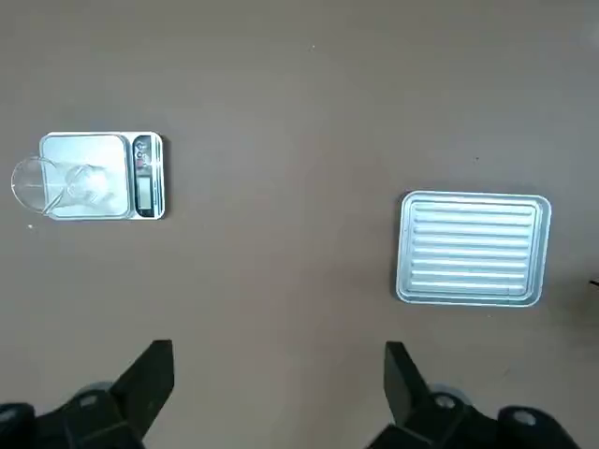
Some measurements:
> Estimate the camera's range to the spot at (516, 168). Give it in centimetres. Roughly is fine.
62
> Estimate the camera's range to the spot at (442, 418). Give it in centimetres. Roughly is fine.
9
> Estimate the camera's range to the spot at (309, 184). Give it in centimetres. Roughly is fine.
63
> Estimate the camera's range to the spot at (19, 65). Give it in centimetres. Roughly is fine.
61
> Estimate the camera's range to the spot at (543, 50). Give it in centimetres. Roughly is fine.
59
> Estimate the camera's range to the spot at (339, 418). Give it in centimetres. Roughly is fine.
69
